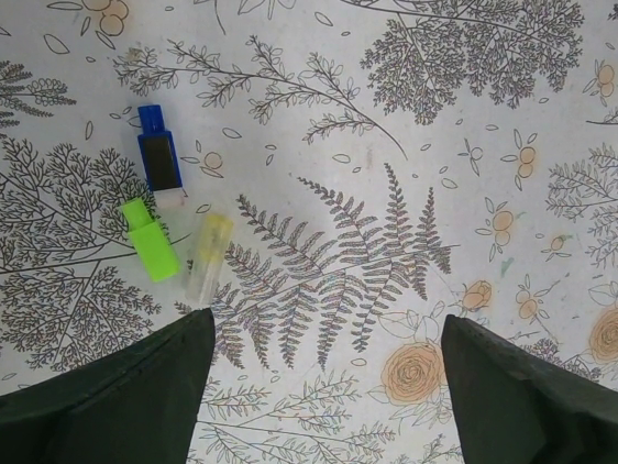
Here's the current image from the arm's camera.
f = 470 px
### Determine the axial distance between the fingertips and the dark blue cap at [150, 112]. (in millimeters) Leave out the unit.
85

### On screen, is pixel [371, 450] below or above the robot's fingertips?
Below.

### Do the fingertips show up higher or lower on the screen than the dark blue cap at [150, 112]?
Lower.

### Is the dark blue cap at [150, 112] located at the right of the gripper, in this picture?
No.

